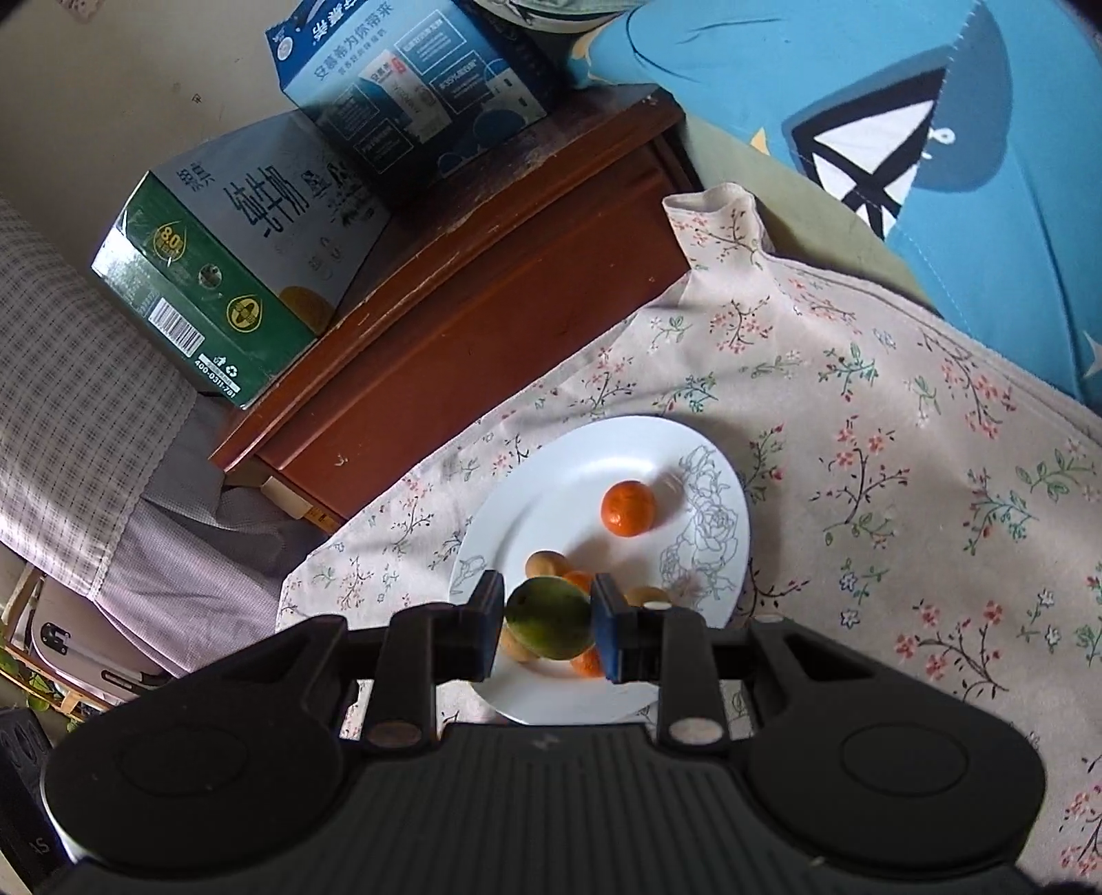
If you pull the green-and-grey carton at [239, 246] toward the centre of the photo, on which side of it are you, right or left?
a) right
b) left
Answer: a) right
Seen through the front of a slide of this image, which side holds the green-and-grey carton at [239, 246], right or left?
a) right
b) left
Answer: b) left
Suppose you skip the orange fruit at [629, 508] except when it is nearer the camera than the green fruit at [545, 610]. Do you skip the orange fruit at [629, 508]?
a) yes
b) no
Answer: a) yes
